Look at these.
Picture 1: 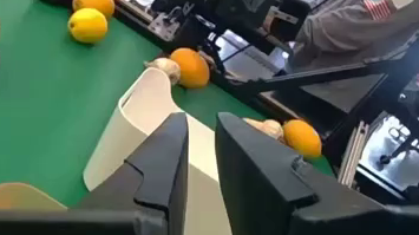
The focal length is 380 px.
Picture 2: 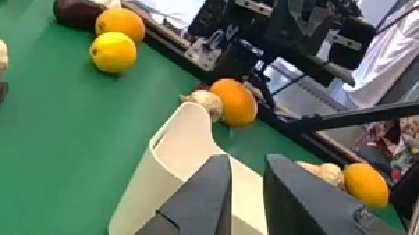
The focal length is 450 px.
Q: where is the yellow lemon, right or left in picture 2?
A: Left.
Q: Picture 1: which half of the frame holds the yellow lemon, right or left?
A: Left.
